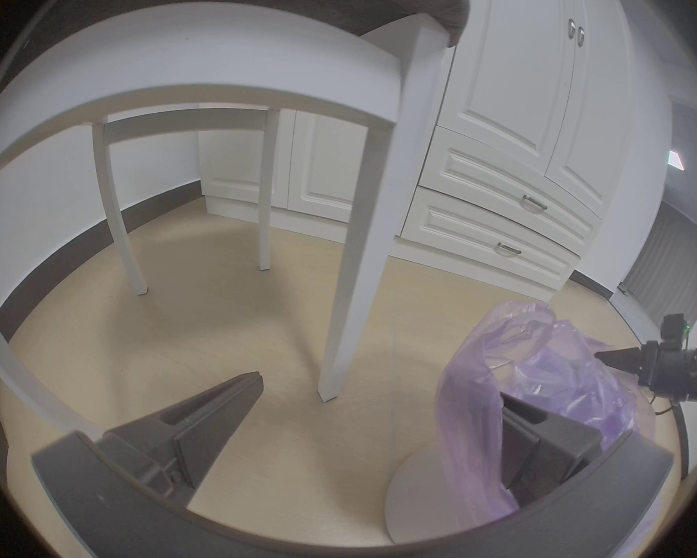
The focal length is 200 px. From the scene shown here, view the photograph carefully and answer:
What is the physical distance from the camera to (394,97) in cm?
7.9

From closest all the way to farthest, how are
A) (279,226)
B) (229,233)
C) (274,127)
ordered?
(274,127) < (229,233) < (279,226)

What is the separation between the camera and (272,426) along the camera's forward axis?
0.787ft

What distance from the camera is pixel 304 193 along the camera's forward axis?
62.7 cm

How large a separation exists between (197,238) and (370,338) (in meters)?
0.639

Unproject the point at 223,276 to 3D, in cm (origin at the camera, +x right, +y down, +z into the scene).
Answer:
(-32.2, -0.7, 46.9)

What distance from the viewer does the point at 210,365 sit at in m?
0.287

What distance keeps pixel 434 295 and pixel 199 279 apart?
25.73 inches

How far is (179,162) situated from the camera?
660 mm

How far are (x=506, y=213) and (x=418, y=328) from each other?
0.484 m

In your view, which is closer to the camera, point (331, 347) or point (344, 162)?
point (331, 347)

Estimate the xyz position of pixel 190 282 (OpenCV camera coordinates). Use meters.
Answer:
(-0.393, 0.009, 0.424)

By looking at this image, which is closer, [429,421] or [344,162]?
[429,421]

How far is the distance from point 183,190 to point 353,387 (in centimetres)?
108.3

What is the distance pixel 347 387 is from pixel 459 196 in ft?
1.959

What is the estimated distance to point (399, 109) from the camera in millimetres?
83

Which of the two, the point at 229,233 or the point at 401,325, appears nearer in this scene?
the point at 401,325

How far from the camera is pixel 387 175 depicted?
105mm

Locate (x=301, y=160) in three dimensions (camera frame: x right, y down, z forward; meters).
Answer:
(-0.148, -0.369, 0.565)

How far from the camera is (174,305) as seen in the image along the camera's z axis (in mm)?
360

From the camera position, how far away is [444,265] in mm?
703

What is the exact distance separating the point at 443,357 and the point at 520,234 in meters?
0.534

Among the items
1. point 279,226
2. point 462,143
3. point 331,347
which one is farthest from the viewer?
point 279,226
